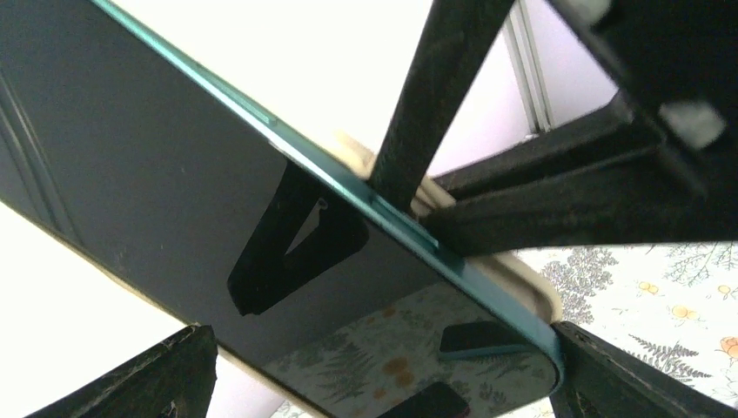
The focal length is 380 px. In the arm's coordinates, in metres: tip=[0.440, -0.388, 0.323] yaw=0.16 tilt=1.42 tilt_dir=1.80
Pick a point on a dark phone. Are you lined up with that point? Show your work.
Dark phone: at (475, 339)
Spot straight below the gripper: (377, 344)
Offset right in the picture: about 0.024 m
Offset up in the picture: about -0.007 m
Picture right, in the arm's axes = (cos(yaw), sin(yaw)) = (cos(0.16), sin(0.16)) = (0.987, 0.159)
Picture up, in the arm's axes = (-sin(yaw), cos(yaw)) = (-0.159, 0.987)
Move = offset right * picture right + offset up * picture up = 0.024 * (0.987, 0.159) + (-0.007) * (-0.159, 0.987) = (0.025, -0.003) m
Target = tip + move = (0.440, -0.388) + (0.025, -0.003) = (0.465, -0.391) m
Length of the move = sqrt(0.025^2 + (-0.003)^2) = 0.025 m
Lined up (within 0.02 m)? 0.025 >= 0.02, so no
